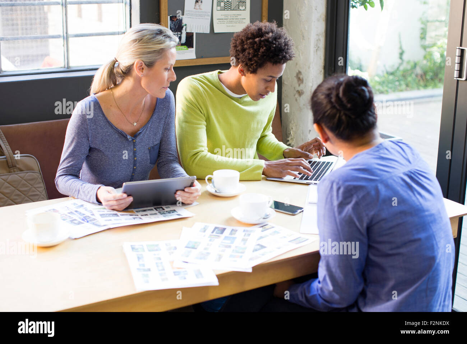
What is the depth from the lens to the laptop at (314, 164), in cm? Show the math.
Edge pixels: (277, 180), (335, 156)
True size parallel to the image plane ≈ 29.9 cm
Size in the image = sqrt((335 - 277)^2 + (180 - 156)^2) = 63 px
Focal length ≈ 450 px
Distance from the camera = focal length * true size / size in the image = 450 * 29.9 / 63 = 213.6 cm
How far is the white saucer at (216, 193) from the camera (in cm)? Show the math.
Edge pixels: (206, 190), (245, 187)
True size parallel to the image plane ≈ 16.5 cm
Size in the image = sqrt((245 - 206)^2 + (190 - 187)^2) = 39 px
Distance from the camera = focal length * true size / size in the image = 450 * 16.5 / 39 = 190.4 cm
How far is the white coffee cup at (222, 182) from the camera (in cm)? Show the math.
Edge pixels: (205, 180), (239, 180)
True size parallel to the image plane ≈ 14.1 cm
Size in the image = 239 - 205 = 34 px
Distance from the camera = focal length * true size / size in the image = 450 * 14.1 / 34 = 186.6 cm
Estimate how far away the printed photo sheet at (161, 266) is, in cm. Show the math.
Edge pixels: (132, 278), (214, 272)
True size parallel to the image plane ≈ 23.6 cm
Size in the image = sqrt((214 - 132)^2 + (278 - 272)^2) = 82 px
Distance from the camera = focal length * true size / size in the image = 450 * 23.6 / 82 = 129.5 cm
